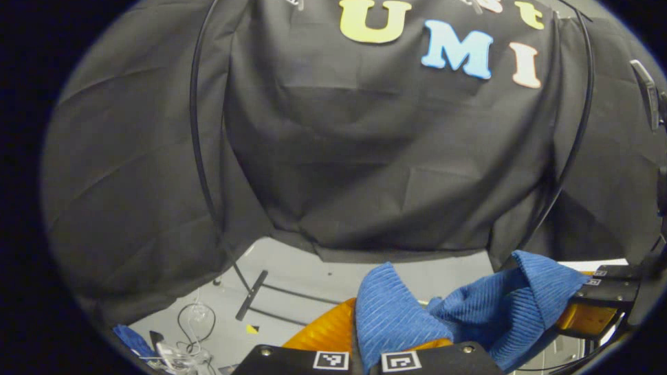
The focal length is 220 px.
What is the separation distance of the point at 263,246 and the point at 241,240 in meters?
0.126

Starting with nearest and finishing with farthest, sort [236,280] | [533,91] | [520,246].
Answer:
[533,91] < [520,246] < [236,280]

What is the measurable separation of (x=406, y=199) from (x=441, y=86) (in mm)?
554

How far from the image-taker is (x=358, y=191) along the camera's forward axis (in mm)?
970

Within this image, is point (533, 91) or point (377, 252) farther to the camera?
point (377, 252)

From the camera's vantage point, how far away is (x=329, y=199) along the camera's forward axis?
1.033 m

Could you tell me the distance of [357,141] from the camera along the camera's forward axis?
2.825ft

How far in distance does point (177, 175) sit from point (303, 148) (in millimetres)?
569

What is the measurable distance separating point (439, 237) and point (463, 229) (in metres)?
0.135

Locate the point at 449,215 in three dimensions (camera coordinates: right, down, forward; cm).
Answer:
(52.2, 14.7, 89.2)

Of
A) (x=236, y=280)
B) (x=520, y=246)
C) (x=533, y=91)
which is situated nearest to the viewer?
(x=533, y=91)

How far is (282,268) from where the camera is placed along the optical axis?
989 mm

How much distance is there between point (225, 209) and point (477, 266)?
131.7 cm

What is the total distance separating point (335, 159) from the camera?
0.919 meters

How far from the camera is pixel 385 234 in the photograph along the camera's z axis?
99.5 cm

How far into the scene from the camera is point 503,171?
0.735m

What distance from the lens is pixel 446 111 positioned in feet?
2.380

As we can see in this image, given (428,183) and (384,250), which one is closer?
(428,183)

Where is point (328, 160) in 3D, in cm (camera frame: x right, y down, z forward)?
(-2.4, -13.0, 92.6)

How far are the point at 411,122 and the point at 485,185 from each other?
0.454m

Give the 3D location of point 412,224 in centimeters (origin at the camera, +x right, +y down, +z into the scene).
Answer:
(35.5, 19.7, 94.3)

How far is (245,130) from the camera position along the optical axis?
896 millimetres

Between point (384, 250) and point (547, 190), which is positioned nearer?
point (547, 190)
